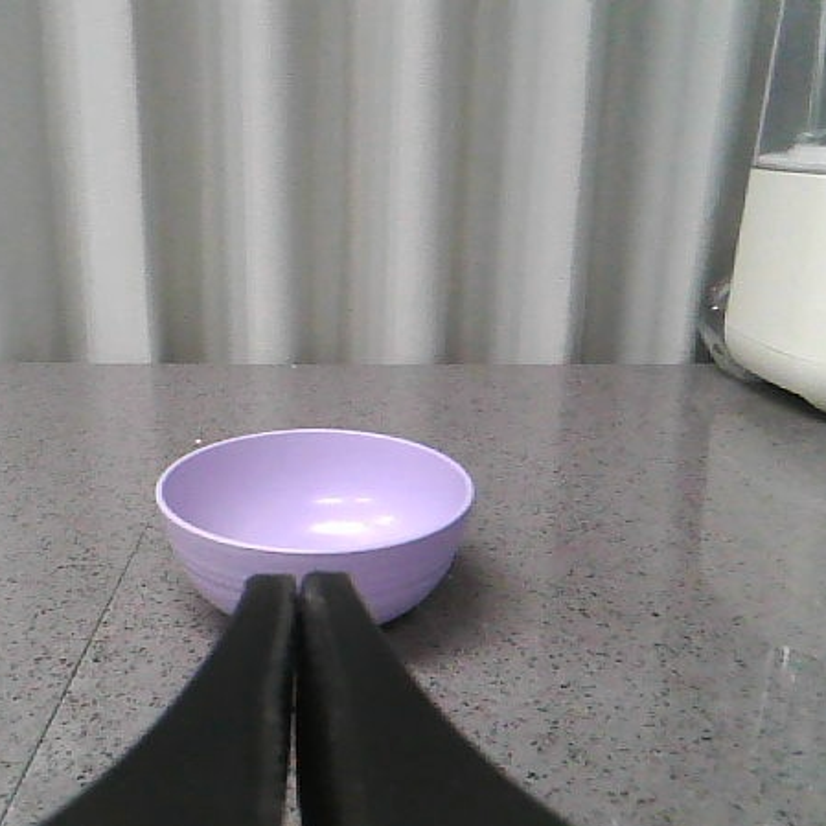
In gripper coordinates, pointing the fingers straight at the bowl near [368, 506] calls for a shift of 3.6 cm right and 12.6 cm down.
